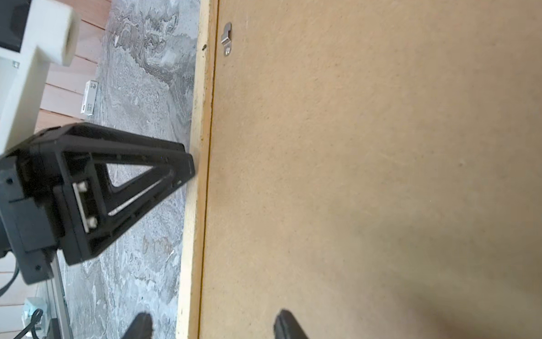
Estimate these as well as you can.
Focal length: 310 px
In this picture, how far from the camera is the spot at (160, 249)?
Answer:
around 25.9 cm
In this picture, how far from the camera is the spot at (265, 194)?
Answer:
around 17.0 cm
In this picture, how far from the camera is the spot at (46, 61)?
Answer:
around 14.6 cm
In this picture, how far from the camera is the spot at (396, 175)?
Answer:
around 12.4 cm
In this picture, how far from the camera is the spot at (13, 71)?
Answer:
around 13.8 cm
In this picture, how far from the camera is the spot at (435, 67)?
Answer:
around 12.0 cm
